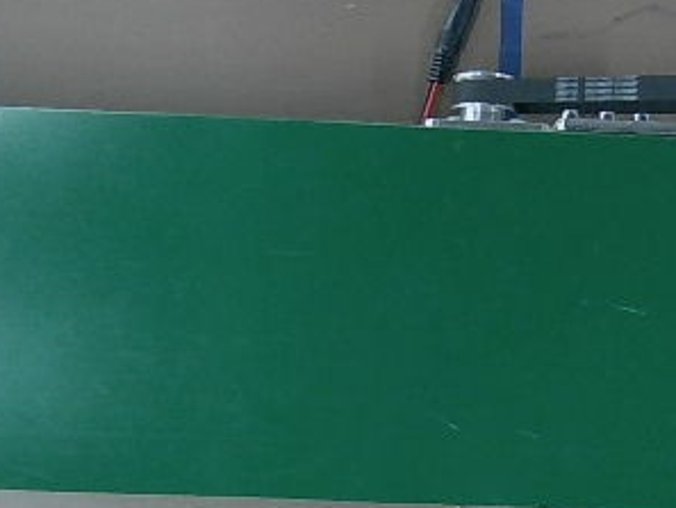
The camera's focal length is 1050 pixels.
which one is more distant the spot at (76, 331) or the spot at (292, 80)
Answer:
the spot at (292, 80)
which one is more distant the spot at (463, 463) or the spot at (317, 83)
Answer:
the spot at (317, 83)
which one is more distant the spot at (333, 322) or the spot at (456, 30)
Answer:
the spot at (456, 30)
Along the viewing direction, how far away is the spot at (167, 267)?
Answer:
roughly 424 mm
Work out how far the spot at (456, 30) is from the spot at (167, 267).
Answer:
roughly 171 mm
how far is it the spot at (463, 463) to the spot at (292, 80)
Answer:
roughly 193 mm
